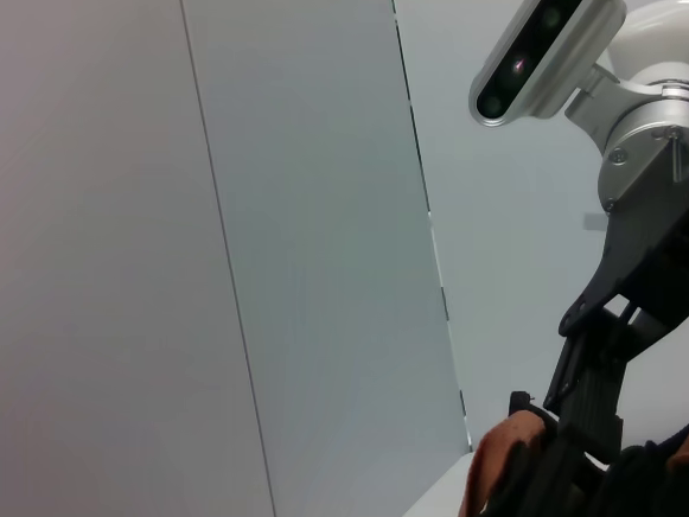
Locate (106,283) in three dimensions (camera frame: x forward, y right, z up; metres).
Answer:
(0.485, -0.159, -0.017)

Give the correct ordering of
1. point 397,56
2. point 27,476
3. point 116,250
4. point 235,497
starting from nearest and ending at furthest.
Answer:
point 27,476 < point 116,250 < point 235,497 < point 397,56

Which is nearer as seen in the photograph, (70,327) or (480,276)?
(70,327)

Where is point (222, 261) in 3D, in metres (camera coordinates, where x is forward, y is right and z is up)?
(0.587, -0.099, -0.002)

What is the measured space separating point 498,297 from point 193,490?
515mm

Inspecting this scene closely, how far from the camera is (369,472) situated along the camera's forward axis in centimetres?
75.3

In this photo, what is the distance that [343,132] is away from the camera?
781 mm

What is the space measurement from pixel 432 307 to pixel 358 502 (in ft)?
0.945

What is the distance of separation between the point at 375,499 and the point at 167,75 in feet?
1.550

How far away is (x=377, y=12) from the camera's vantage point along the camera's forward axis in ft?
2.899

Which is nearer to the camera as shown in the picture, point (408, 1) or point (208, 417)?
point (208, 417)

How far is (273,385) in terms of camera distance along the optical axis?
630 mm

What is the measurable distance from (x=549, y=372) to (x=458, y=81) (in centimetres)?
38.6

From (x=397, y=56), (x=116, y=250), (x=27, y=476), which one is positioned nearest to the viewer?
(x=27, y=476)

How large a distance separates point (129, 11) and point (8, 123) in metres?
0.143

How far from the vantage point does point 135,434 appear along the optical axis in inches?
19.46

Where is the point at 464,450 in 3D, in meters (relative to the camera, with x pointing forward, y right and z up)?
(0.967, 0.159, -0.256)

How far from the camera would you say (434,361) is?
0.918 meters

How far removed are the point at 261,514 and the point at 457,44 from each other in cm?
60.4

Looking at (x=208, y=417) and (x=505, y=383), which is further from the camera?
(x=505, y=383)

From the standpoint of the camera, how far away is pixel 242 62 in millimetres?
641

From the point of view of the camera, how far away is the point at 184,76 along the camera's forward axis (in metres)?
0.571

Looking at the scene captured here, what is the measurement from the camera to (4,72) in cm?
43.6
